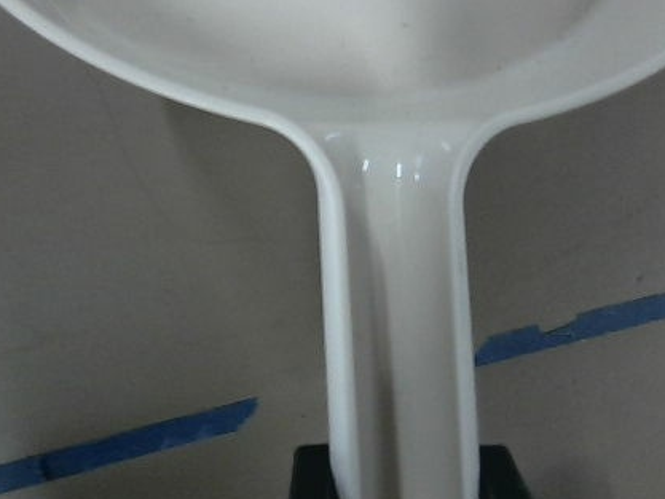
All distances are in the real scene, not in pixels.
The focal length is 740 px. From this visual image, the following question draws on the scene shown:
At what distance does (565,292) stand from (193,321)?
14.1cm

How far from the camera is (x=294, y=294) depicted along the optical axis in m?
0.273

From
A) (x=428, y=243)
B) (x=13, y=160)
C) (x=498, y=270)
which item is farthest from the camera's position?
(x=498, y=270)

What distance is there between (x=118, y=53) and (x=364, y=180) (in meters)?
0.073

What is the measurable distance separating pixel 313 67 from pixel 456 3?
0.156ft

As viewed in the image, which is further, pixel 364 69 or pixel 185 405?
pixel 185 405

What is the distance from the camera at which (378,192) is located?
15.7cm

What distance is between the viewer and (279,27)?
21.6 cm

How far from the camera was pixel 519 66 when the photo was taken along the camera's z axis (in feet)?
0.708

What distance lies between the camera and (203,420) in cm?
27.0

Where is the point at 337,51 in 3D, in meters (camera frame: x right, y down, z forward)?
(0.001, -0.059, 0.218)

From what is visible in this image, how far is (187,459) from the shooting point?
0.887 ft

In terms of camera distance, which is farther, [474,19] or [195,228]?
[195,228]

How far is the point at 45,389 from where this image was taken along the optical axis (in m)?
0.264

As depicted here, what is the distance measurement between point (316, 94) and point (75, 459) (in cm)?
15.6

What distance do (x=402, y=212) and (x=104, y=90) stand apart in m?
0.152

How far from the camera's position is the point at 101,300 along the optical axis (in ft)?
0.871

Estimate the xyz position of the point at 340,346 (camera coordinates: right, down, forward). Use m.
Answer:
(0.002, 0.020, 0.150)

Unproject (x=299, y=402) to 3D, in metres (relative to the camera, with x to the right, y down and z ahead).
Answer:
(-0.012, 0.056, 0.274)

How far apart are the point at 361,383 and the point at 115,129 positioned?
157 mm

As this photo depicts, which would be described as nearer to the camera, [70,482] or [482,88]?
[482,88]

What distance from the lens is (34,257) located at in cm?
26.3

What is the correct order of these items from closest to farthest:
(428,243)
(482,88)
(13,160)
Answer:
(428,243) < (482,88) < (13,160)
